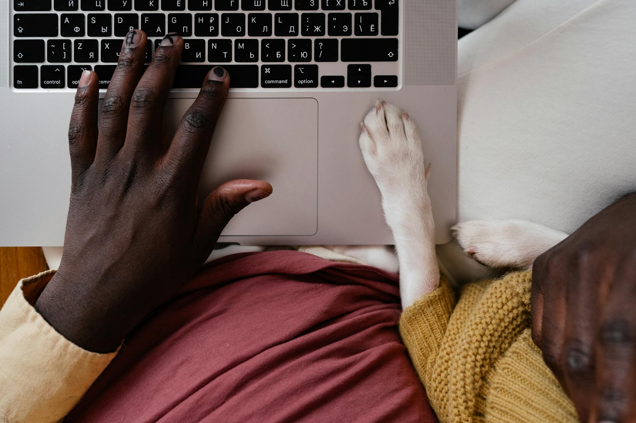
the black keyboard key at (201, 71) to the shift key at (369, 49) dist ... 12 cm
length estimate for the shift key at (369, 49) ... 4 cm
